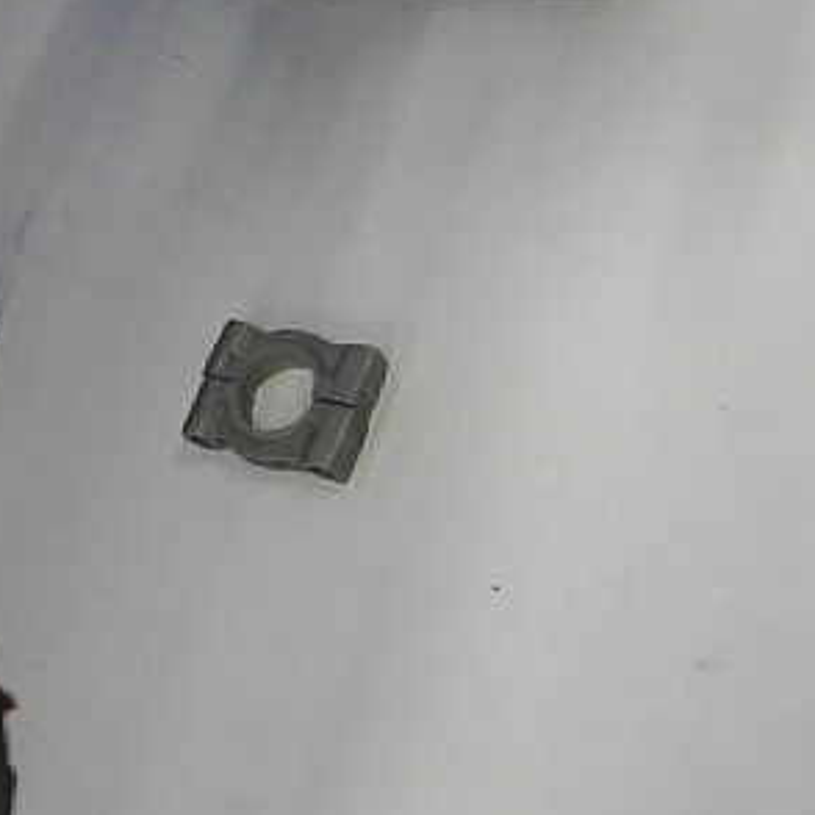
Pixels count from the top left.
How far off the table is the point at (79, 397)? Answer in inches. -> 0.0
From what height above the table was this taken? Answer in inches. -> 12.4
